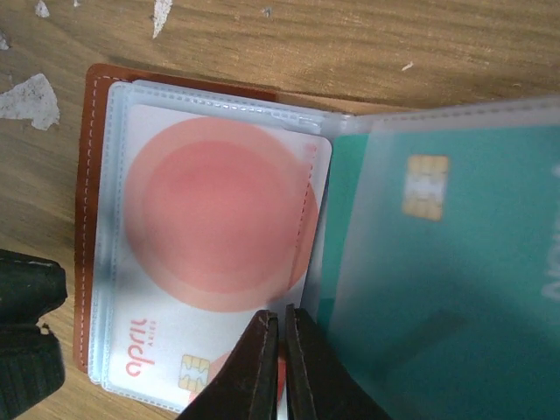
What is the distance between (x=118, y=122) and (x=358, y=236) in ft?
0.234

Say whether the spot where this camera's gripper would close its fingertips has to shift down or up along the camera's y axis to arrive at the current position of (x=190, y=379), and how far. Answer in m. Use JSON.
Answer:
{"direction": "down", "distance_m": 0.017}

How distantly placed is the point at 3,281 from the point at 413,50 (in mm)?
116

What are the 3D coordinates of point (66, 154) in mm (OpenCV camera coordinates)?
(-73, -19, 115)

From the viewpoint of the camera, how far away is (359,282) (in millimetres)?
81

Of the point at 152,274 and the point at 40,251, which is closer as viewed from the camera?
the point at 152,274

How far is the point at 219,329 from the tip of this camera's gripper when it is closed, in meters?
0.018

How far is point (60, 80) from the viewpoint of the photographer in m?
0.111

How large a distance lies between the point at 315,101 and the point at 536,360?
73 mm

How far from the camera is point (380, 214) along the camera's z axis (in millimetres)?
77

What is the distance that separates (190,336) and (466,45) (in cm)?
10.4

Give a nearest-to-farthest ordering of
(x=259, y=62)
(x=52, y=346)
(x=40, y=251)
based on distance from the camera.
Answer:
(x=52, y=346), (x=259, y=62), (x=40, y=251)

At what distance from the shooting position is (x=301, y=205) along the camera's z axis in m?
0.086

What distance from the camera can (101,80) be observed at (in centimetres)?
10.6

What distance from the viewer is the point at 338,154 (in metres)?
0.083

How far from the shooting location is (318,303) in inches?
3.50

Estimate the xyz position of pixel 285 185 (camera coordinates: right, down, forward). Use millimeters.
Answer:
(1, -7, 86)

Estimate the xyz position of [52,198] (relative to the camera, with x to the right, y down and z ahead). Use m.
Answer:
(-0.081, -0.005, 0.119)

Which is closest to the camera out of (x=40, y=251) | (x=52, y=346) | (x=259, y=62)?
(x=52, y=346)

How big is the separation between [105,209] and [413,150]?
8.4 centimetres

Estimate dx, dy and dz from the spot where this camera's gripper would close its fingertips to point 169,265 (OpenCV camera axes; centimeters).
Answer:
(-3.2, -1.8, 0.1)

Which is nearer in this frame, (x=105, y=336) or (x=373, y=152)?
(x=373, y=152)

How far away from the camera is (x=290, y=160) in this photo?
0.279 feet

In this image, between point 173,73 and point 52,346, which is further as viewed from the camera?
point 173,73

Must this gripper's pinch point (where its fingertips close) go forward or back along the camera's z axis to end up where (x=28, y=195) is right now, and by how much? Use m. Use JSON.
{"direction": "forward", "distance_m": 0.026}

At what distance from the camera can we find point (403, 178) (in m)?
0.074
